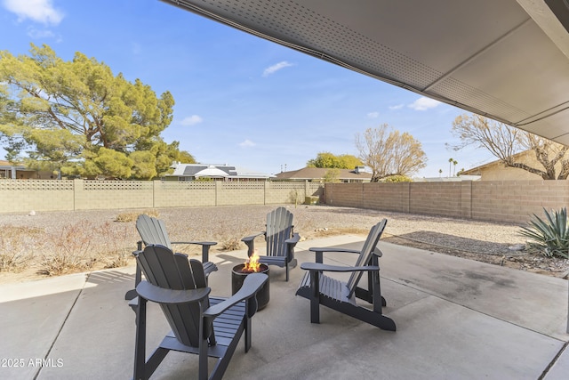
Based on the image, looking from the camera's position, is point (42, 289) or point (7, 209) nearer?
point (42, 289)

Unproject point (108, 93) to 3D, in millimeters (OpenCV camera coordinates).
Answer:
(-9049, -4948, 13461)

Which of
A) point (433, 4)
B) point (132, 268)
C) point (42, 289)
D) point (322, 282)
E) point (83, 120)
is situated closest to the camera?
point (433, 4)

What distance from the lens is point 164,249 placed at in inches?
57.8

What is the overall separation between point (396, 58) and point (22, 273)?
557 cm

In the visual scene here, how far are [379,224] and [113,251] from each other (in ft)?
15.5

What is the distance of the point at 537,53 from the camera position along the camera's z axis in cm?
253

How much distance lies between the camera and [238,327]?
185cm

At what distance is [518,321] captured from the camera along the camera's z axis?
2.39 m

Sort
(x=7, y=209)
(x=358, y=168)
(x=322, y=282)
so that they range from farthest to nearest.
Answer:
(x=358, y=168), (x=7, y=209), (x=322, y=282)

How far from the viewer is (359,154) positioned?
24.1m

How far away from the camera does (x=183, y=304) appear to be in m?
1.52

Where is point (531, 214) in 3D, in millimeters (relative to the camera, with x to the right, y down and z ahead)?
(7955, 803, 8422)

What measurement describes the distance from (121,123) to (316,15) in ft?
47.0

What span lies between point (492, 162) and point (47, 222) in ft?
67.1

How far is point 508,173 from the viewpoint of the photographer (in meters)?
15.4

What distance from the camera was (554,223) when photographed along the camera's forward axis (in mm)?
4859

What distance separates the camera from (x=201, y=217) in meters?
10.4

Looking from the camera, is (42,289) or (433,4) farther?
(42,289)

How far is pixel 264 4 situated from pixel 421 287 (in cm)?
336

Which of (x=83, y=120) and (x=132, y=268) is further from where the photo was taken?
(x=83, y=120)

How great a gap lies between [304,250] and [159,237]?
2852 mm

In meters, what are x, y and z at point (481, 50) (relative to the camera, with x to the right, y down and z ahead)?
(1.86, -1.32, 2.46)
